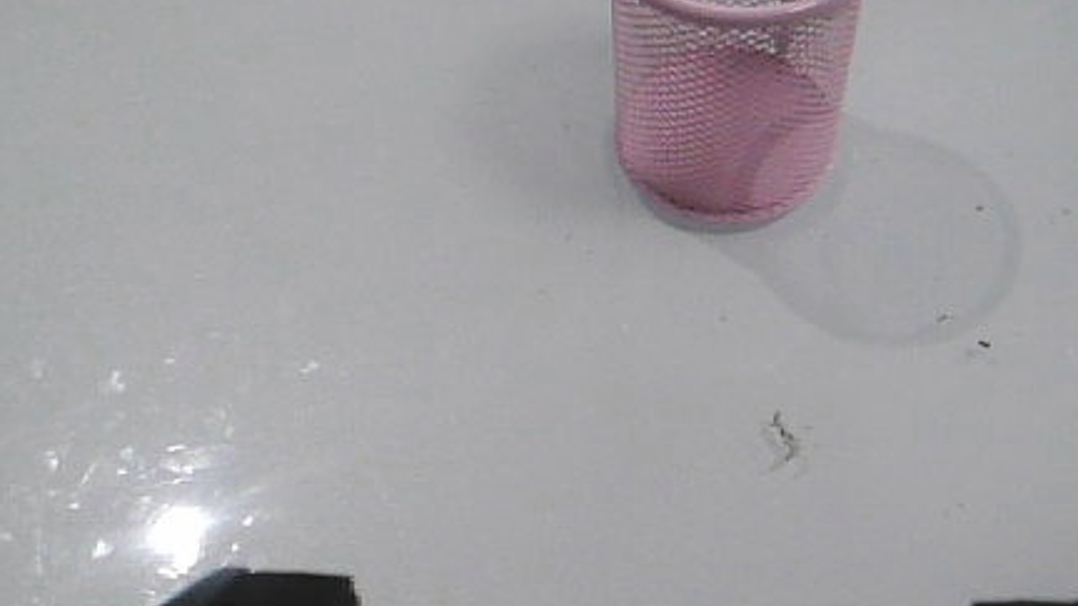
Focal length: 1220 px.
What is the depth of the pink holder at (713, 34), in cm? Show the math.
Physical span ≈ 7.3 cm
Edges: (615, 34), (854, 34)
Span in the image = 854 − 615 = 239 px
Distance from the camera = focal length × physical span ÷ span in the image = 1220 × 7.3 ÷ 239 = 37.3 cm
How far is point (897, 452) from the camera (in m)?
0.384
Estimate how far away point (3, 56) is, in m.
0.464
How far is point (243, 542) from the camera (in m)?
0.368
